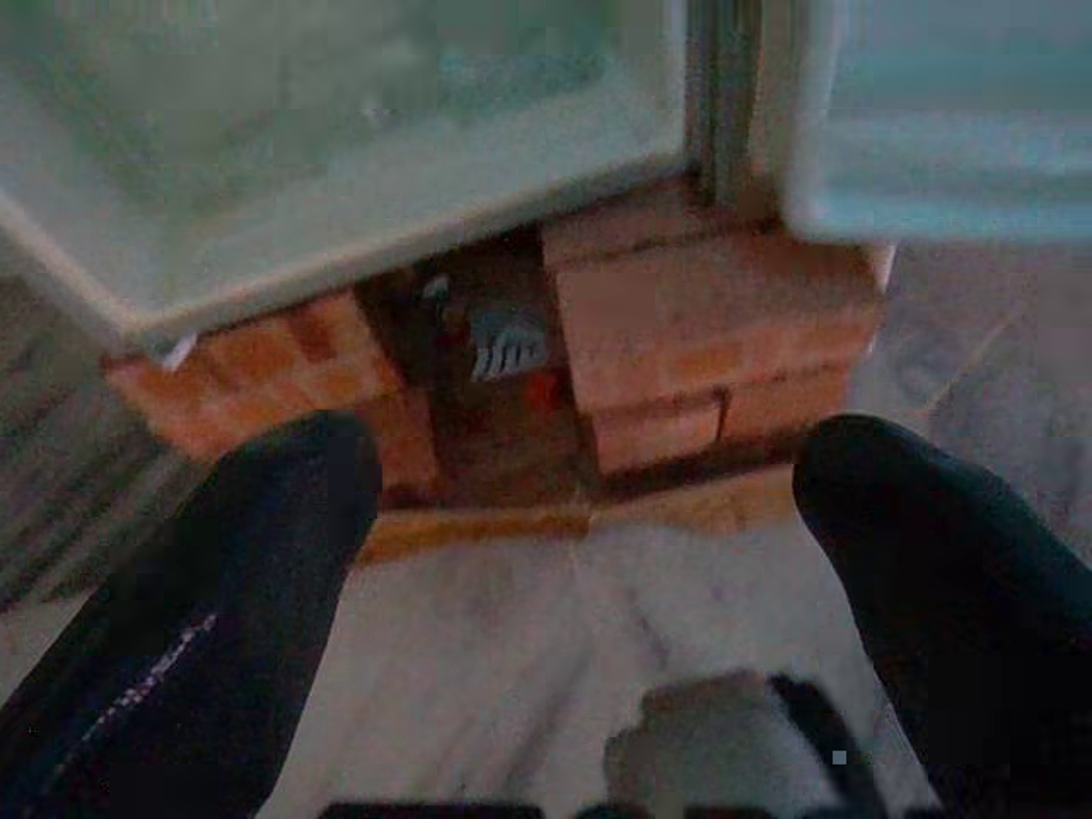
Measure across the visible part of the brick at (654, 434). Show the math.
Physical span ~ 9.0 cm
Opposite edges: (596, 445), (719, 422)
Span in the image = sqrt((719 - 596)**2 + (445 - 422)**2) = 125 px
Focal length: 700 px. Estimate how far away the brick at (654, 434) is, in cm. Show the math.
Depth = focal length * physical span / span in the image = 700 * 9.0 / 125 = 50.4 cm
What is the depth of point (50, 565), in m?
0.667
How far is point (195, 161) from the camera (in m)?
0.490
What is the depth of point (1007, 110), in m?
0.283
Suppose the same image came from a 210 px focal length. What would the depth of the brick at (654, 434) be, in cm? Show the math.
Depth = focal length * physical span / span in the image = 210 * 9.0 / 125 = 15.1 cm
